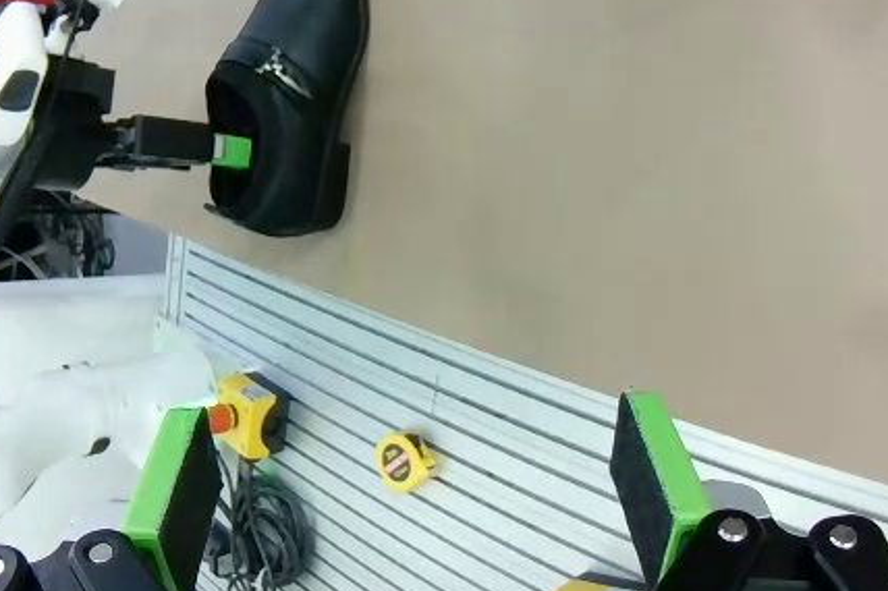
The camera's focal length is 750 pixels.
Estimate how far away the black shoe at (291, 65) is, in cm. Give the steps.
True size ≈ 10.0 cm
Endpoints: (223, 56), (354, 74)
Size in pixels = √((354 − 223)² + (74 − 56)²) = 132 px
Depth = focal length × true size ÷ size in pixels = 750 × 10.0 ÷ 132 = 56.8 cm
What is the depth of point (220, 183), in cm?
56.7
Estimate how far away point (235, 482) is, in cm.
89.5
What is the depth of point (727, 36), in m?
0.38
